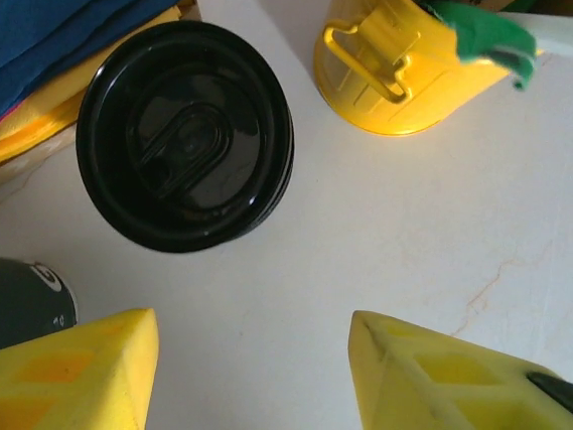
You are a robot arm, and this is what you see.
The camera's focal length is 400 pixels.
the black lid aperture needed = 9 cm.
